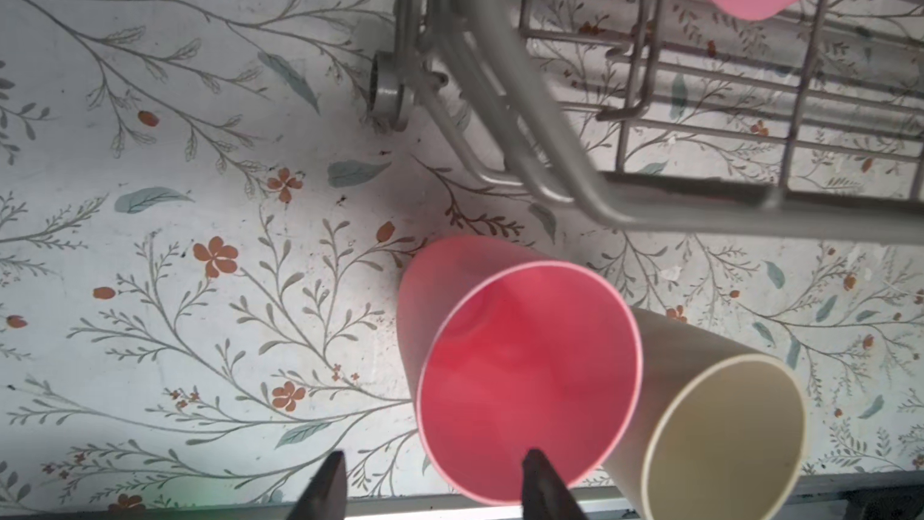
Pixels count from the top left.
[request] How far off is the beige plastic tumbler at (727,444) from the hand's fingertips?
A. 10.8 inches B. 6.3 inches C. 3.7 inches
[reply] B. 6.3 inches
[request] Left of the end effector or right of it, where's the upright pink plastic tumbler at (529,376)?
A. left B. right
[reply] B. right
[request] gripper pushed 5 inches where it points... still short of the upright pink plastic tumbler at (529,376)?
A. No B. Yes
[reply] A. No
